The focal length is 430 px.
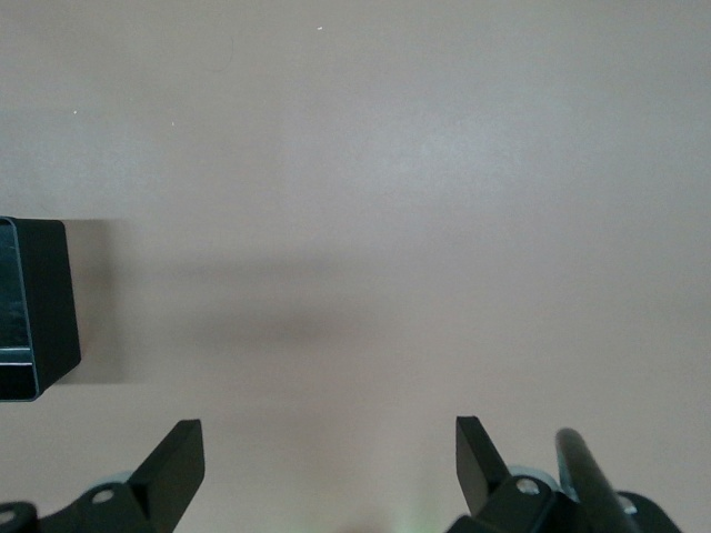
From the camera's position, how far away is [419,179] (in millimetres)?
601

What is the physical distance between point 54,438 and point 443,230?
2.255ft

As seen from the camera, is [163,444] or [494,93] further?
[494,93]

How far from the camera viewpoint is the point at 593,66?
22.51 inches

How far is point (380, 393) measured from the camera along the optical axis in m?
0.653

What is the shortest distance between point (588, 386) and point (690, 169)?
34.1cm

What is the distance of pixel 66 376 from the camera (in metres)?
0.658

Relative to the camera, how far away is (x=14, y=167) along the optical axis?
0.607 metres

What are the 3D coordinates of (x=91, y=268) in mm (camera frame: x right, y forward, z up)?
(-393, 629, 0)

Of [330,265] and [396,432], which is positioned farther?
[396,432]

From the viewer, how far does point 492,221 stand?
1.995 ft

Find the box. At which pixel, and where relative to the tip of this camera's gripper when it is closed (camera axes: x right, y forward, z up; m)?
(34,322), offset (-0.395, 0.371, -0.009)

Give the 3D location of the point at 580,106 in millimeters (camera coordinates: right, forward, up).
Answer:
(302, 581, 221)

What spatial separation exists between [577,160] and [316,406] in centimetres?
52.1

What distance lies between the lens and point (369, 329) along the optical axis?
0.637m

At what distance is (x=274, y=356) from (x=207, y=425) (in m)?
0.158

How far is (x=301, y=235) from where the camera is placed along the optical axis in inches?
24.28

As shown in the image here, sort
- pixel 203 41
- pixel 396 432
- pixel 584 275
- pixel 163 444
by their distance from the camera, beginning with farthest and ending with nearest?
pixel 396 432 → pixel 584 275 → pixel 203 41 → pixel 163 444
